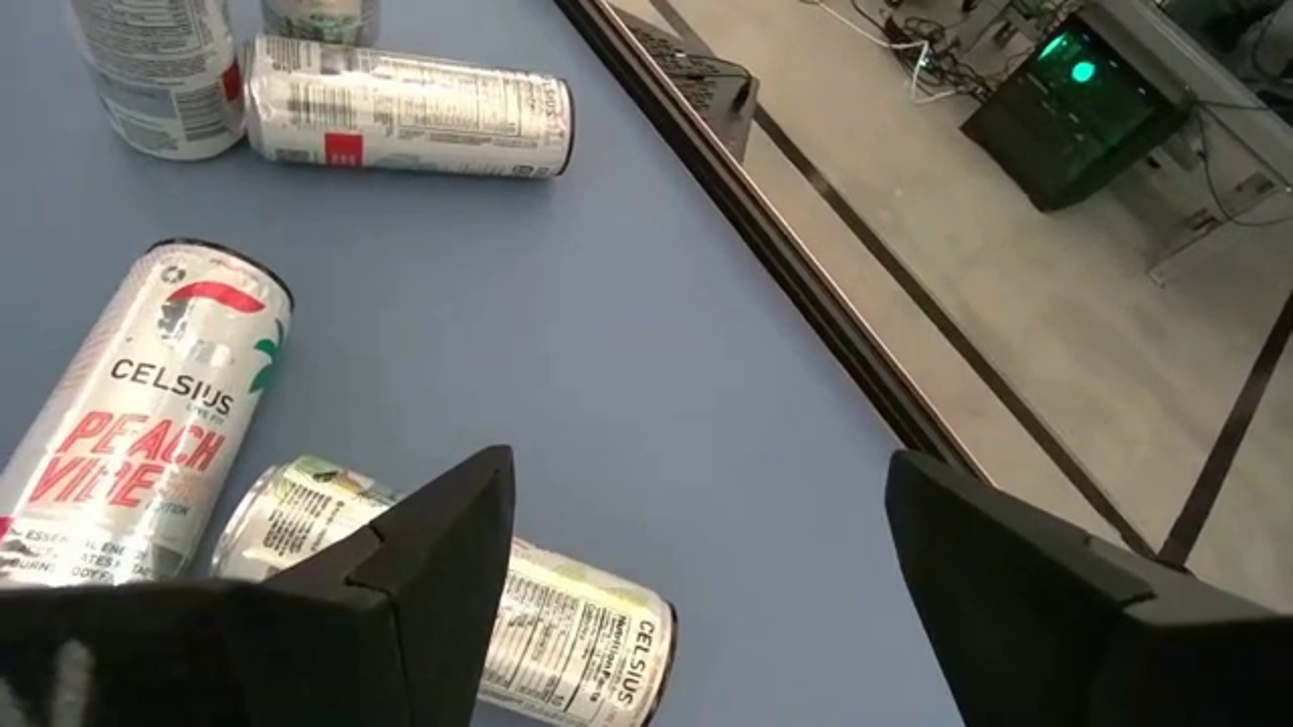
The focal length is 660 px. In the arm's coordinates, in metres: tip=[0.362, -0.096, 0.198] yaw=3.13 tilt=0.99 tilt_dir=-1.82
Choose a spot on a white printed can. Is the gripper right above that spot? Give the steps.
White printed can: pixel (352, 108)
Going straight down, the gripper lands at: (542, 637)
Offset right in the picture ≈ -0.117 m
Offset up in the picture ≈ 0.227 m
Picture right, in the arm's axes = (cos(yaw), sin(yaw)) = (cos(3.13), sin(3.13)) = (-1.000, 0.012)
Picture up, in the arm's axes = (-sin(yaw), cos(yaw)) = (-0.012, -1.000)
Move = offset right × picture right + offset up × picture up = -0.117 × (-1.000, 0.012) + 0.227 × (-0.012, -1.000) = (0.114, -0.228) m
Goal = tip + move = (0.362, -0.096) + (0.114, -0.228) = (0.476, -0.324) m
Length of the move = √(0.114² + (-0.228)²) = 0.255 m
Lined up (within 0.02 m)? 0.255 ≥ 0.02, so no
